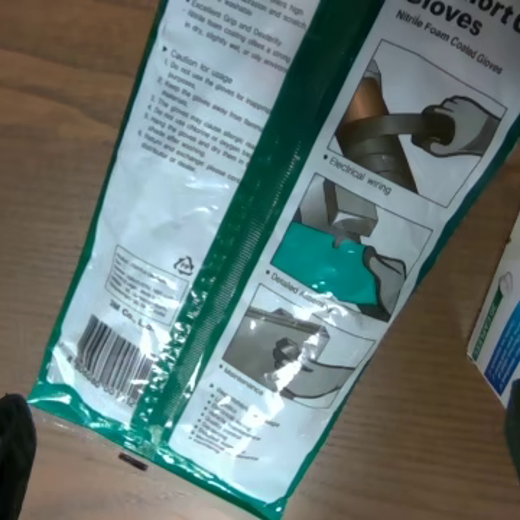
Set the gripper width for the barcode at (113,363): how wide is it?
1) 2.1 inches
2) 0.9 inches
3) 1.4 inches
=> 3) 1.4 inches
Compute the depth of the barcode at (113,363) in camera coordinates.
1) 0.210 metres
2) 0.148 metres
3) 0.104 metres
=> 1) 0.210 metres
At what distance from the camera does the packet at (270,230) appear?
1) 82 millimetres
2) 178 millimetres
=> 2) 178 millimetres
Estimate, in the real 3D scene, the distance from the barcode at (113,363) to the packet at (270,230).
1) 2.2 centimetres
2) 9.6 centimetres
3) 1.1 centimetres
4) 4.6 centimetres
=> 2) 9.6 centimetres
